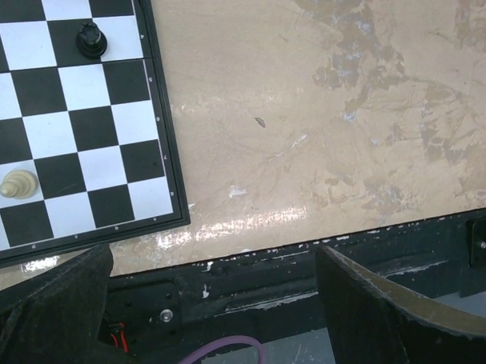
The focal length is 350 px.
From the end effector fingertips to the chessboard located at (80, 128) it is 206 millimetres.
